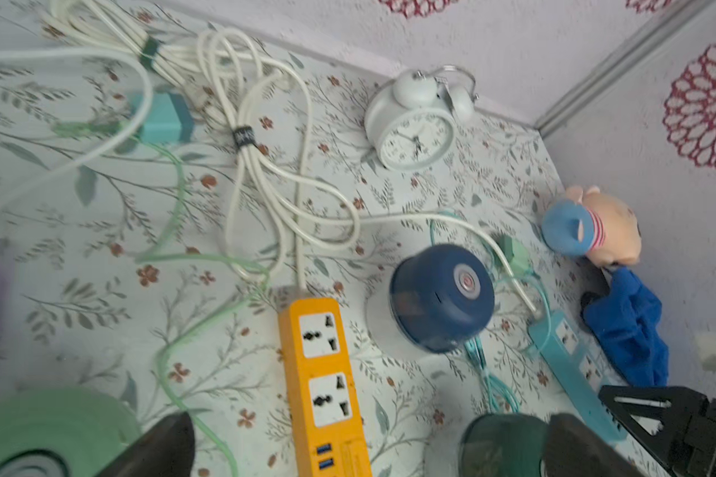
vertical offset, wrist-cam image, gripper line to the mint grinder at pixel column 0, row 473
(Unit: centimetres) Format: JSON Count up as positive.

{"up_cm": -6.1}

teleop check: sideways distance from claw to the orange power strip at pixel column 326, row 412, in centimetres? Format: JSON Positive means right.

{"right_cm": -4.0}

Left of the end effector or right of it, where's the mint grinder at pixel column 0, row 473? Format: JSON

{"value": "left"}

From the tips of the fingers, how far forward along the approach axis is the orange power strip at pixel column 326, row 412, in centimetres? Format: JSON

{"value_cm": 13.8}

